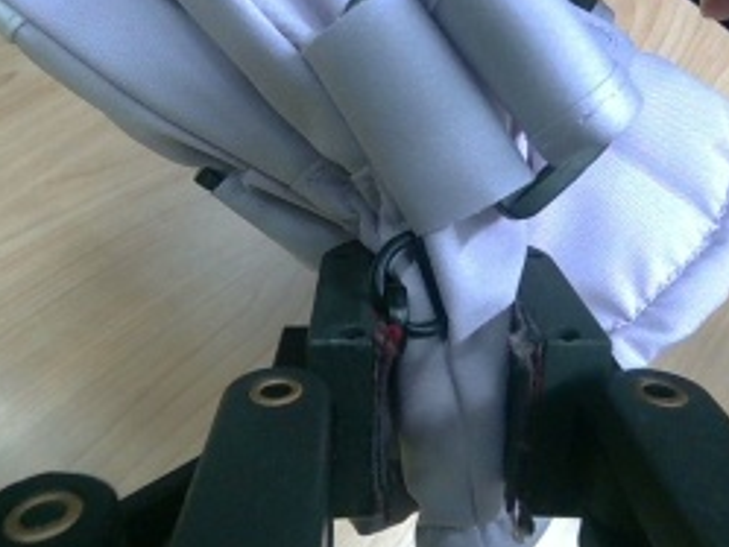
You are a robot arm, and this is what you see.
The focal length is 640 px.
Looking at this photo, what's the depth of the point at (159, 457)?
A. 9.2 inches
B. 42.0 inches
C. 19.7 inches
A. 9.2 inches
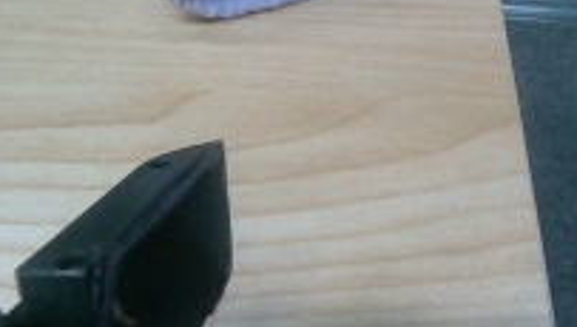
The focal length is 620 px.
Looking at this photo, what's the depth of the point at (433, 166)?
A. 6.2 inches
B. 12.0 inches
A. 6.2 inches
